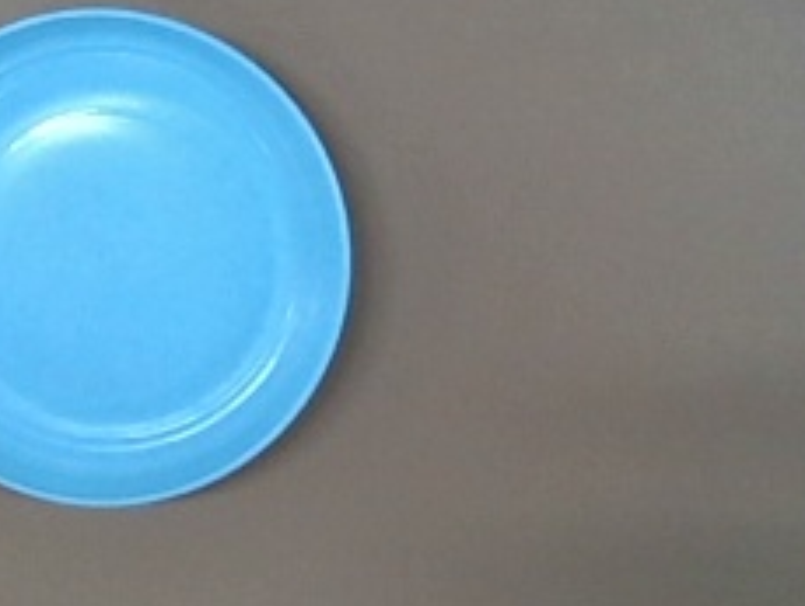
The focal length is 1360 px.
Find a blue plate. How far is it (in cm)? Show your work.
Position in the image: (96, 222)
Edges: (101, 12), (101, 502)
Apparent size = 502 - 12 = 490 px
Actual size ≈ 19.7 cm
Distance from the camera = focal length · actual size / apparent size = 1360 · 19.7 / 490 = 54.7 cm
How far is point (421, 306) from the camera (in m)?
0.558
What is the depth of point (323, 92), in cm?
55.1
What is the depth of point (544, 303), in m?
0.556
